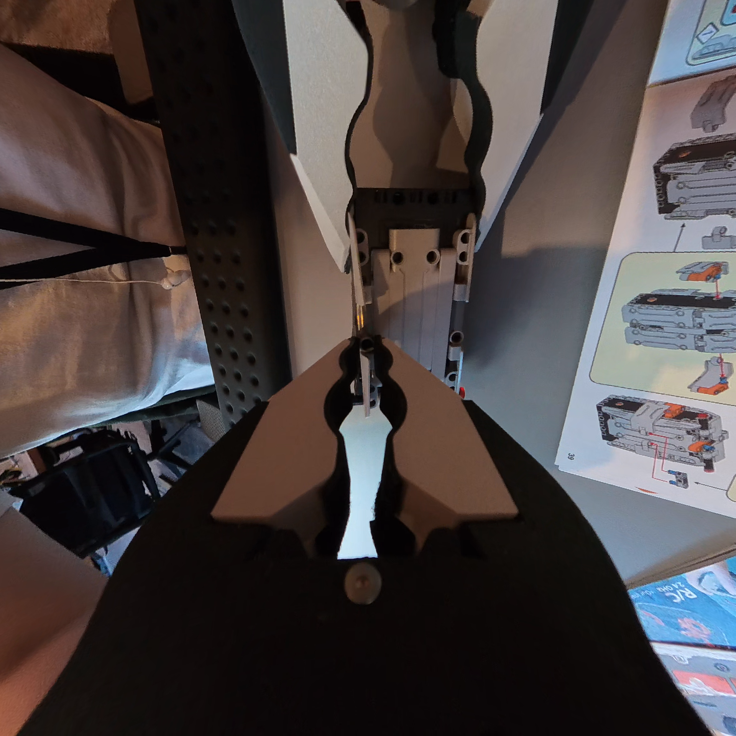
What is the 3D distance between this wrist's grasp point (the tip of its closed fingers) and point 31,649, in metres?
0.293

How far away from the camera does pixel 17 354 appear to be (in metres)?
0.251

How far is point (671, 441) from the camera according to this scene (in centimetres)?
15.4

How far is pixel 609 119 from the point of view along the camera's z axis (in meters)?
0.131

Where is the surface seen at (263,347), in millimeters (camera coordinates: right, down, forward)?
(-90, -17, 267)

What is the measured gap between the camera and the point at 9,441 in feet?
0.895

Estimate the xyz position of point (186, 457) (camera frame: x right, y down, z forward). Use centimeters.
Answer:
(-120.0, 59.0, 204.6)

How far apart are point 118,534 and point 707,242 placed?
219.5cm

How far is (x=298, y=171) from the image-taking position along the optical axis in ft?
0.400

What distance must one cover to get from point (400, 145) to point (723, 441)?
0.724 ft

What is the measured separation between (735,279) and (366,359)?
0.503ft

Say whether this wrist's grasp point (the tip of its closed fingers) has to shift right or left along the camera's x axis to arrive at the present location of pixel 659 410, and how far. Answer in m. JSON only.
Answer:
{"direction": "right", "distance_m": 0.146}

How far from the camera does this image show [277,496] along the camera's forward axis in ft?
0.222

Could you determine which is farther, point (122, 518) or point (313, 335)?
point (122, 518)

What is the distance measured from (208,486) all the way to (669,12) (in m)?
0.207

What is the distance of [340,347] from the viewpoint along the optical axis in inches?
4.85

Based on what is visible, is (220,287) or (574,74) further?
(220,287)

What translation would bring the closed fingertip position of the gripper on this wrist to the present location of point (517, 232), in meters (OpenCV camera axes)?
(0.080, -0.057, 0.008)

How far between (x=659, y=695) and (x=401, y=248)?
0.467 ft

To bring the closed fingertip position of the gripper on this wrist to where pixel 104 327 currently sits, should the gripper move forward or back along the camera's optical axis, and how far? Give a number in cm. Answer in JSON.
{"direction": "forward", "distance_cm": 13.8}

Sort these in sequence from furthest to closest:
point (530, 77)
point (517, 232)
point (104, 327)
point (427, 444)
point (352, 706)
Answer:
point (104, 327), point (517, 232), point (530, 77), point (427, 444), point (352, 706)

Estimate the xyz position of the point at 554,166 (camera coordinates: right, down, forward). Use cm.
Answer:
(8.7, -9.5, 14.5)

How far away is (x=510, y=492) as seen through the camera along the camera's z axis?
0.225 feet

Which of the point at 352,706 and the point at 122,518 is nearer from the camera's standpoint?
the point at 352,706

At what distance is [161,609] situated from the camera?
50mm

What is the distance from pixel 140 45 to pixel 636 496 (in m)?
0.656

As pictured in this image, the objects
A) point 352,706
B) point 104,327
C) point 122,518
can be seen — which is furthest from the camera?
point 122,518
